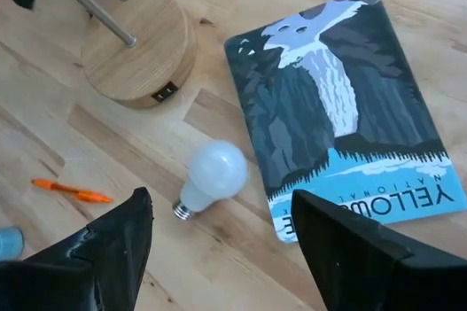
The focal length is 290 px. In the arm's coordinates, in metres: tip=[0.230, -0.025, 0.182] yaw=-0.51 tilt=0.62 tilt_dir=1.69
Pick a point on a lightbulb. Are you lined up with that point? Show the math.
Lightbulb: pixel (214, 182)
Where the gripper would land if lowered straight down: (282, 194)
Gap right in the image: about -0.053 m
Gap up in the image: about 0.011 m
Image right, in the arm's axes = (cos(yaw), sin(yaw)) = (cos(-0.51), sin(-0.51)) = (0.873, -0.488)
Image up, in the arm's axes = (-sin(yaw), cos(yaw)) = (0.488, 0.873)
Move = gap right * image right + gap up * image up = -0.053 * (0.873, -0.488) + 0.011 * (0.488, 0.873) = (-0.041, 0.035) m
Target = tip + move = (0.230, -0.025) + (-0.041, 0.035) = (0.189, 0.010) m
Distance to move = sqrt((-0.041)^2 + 0.035^2) = 0.054 m
Lined up (within 0.02 m)? 0.054 >= 0.02, so no
